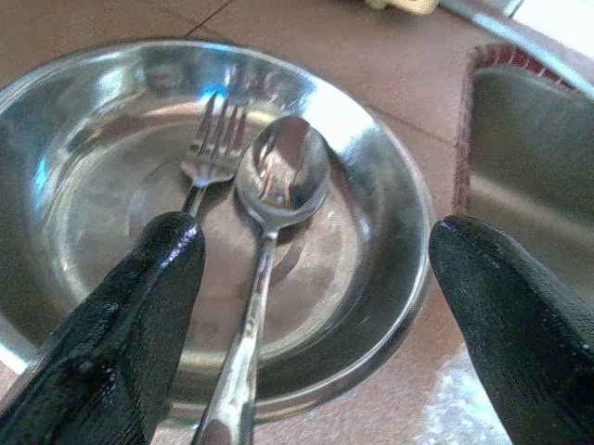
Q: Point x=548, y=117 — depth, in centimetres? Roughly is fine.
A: 37
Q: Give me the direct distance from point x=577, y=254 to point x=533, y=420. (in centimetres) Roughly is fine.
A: 48
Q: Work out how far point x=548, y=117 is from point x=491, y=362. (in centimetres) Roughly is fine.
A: 39
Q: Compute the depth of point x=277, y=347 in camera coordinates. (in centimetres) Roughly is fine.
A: 13
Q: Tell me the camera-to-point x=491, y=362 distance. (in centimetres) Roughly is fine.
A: 8
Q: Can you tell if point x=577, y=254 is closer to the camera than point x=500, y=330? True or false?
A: false
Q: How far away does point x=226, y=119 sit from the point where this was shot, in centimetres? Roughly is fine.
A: 18
